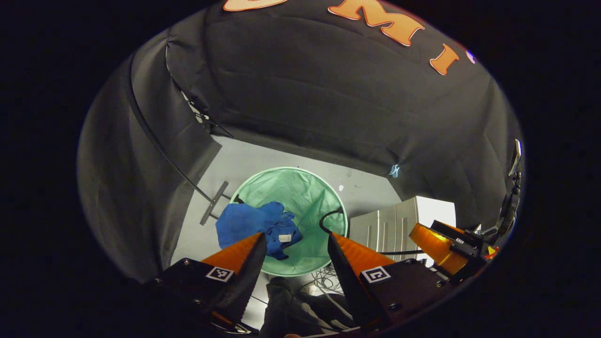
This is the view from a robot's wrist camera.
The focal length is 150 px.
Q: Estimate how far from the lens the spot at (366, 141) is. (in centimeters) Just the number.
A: 77.8
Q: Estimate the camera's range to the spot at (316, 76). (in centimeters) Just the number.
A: 49.8
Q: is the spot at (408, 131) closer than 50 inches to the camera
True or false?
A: true
